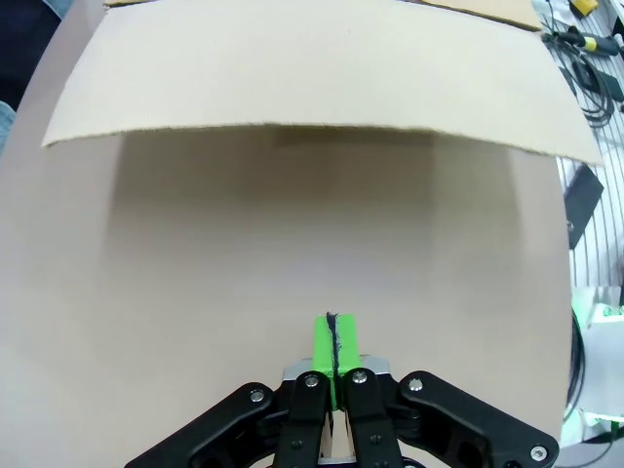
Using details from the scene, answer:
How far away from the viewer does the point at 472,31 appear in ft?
0.640

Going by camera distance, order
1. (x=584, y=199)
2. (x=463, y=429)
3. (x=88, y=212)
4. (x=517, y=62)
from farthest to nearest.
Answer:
(x=584, y=199), (x=88, y=212), (x=517, y=62), (x=463, y=429)

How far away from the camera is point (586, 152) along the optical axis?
160 mm

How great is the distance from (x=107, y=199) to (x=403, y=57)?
0.833 feet

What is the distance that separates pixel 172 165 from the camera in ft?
0.908

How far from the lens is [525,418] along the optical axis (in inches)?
9.51

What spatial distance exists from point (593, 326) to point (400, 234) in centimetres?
36.6

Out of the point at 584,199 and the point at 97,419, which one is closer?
the point at 97,419

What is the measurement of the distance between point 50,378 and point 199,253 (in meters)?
0.184

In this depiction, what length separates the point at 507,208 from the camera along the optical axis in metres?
0.282

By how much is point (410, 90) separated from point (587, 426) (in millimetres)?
542

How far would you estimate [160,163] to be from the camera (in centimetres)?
27.7

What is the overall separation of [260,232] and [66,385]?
0.218m

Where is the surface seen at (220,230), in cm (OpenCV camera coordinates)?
(-6.9, -0.6, 26.7)

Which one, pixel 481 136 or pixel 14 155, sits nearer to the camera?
pixel 481 136

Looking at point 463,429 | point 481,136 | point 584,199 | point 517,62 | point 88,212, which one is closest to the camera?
point 463,429

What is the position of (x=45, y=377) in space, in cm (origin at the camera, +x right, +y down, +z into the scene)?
(-23.5, 12.4, 23.1)

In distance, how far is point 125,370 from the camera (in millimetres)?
239

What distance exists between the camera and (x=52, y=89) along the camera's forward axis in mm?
292

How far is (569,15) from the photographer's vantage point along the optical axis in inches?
21.43

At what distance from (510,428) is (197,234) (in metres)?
0.244

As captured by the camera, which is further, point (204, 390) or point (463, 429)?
point (204, 390)

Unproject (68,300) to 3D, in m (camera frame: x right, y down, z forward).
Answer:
(-0.206, 0.053, 0.248)
